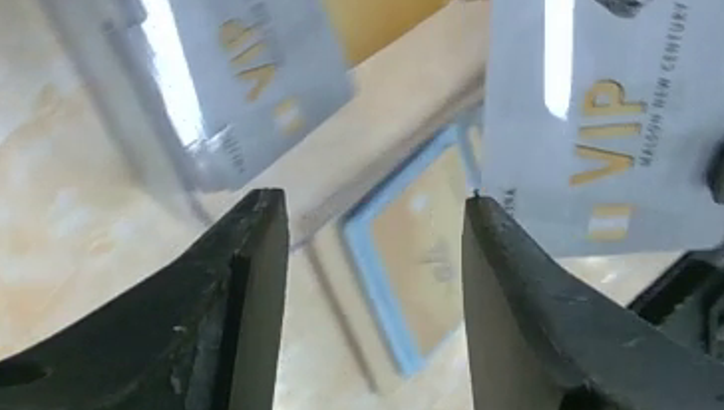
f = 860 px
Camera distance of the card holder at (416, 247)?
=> approximately 364 millimetres
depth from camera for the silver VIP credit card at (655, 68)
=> approximately 154 millimetres
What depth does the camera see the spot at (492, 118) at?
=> approximately 162 millimetres
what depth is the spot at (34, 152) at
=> approximately 248 millimetres
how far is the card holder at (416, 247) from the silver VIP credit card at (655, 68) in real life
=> approximately 216 millimetres
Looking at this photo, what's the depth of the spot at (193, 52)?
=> approximately 238 millimetres
